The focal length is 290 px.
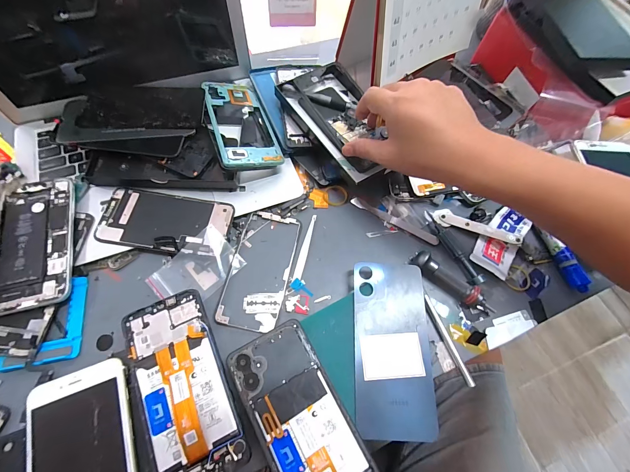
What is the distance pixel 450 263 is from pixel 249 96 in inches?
13.96

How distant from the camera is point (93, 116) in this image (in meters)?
0.35

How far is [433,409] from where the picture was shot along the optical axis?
26.2 cm

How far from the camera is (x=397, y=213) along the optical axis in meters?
0.37

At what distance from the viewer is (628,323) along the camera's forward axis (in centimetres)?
106.0

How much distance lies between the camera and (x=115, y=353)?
28.8cm

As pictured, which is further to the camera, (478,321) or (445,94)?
(478,321)

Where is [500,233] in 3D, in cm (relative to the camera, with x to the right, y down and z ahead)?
(23.2, -0.3, 35.8)

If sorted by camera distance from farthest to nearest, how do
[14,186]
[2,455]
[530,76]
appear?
[530,76] → [14,186] → [2,455]

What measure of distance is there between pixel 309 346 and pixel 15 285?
30.5cm

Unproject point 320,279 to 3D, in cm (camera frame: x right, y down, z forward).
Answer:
(0.6, 5.0, 33.3)

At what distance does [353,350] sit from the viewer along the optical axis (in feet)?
0.93

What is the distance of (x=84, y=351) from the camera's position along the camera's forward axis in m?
0.28

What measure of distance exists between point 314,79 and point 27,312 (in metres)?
0.42

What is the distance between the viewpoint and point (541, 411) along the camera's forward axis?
919 mm

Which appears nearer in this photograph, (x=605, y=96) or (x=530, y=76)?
(x=605, y=96)

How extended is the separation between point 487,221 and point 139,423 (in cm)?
43.7

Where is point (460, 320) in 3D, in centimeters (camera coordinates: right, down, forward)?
(16.3, 9.5, 32.1)

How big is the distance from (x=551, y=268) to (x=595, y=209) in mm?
136

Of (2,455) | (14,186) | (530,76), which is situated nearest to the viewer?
(2,455)

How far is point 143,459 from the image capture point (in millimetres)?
239

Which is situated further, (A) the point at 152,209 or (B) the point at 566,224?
(A) the point at 152,209

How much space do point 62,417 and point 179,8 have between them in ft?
2.46
